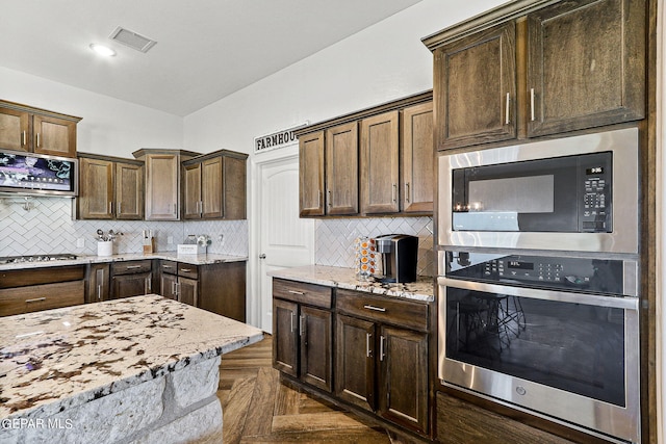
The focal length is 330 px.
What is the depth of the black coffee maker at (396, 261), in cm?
226.6
